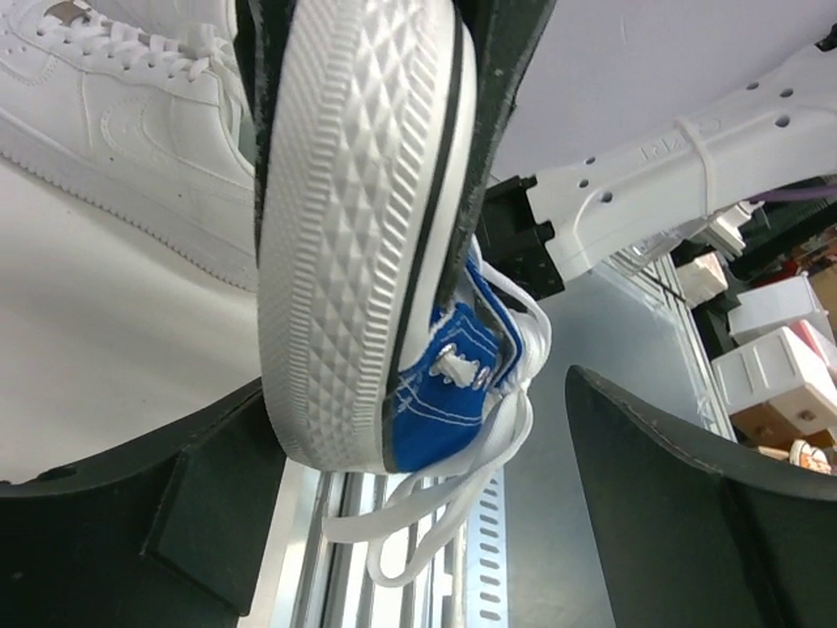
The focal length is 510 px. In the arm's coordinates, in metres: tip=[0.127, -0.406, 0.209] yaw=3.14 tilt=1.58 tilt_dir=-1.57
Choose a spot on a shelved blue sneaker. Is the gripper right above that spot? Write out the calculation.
Shelved blue sneaker: pixel (390, 378)
Where the gripper would land: (226, 546)
Offset right in the picture ≈ -0.029 m, ignoring height (the point only appears right of the landing spot because of the viewpoint)
Offset up in the picture ≈ -0.026 m, ignoring height (the point only appears above the landing spot because of the viewpoint)
Picture right, in the arm's axes = (cos(yaw), sin(yaw)) = (cos(3.14), sin(3.14)) = (-1.000, 0.002)
Picture up, in the arm's axes = (-sin(yaw), cos(yaw)) = (-0.002, -1.000)
Move = offset right * picture right + offset up * picture up = -0.029 * (-1.000, 0.002) + (-0.026) * (-0.002, -1.000) = (0.029, 0.026) m
New position = tip + move = (0.127, -0.406) + (0.029, 0.026) = (0.156, -0.380) m
Distance to move = sqrt(0.029^2 + 0.026^2) = 0.039 m
Lined up (within 0.02 m)? 0.039 >= 0.02, so no
